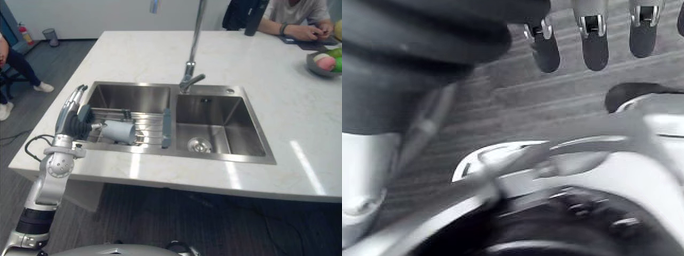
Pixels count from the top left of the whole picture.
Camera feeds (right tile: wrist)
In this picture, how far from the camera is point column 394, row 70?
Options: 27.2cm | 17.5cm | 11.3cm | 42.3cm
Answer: 11.3cm
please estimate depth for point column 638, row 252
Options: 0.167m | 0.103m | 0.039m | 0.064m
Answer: 0.103m
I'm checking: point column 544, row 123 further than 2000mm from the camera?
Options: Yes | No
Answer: No
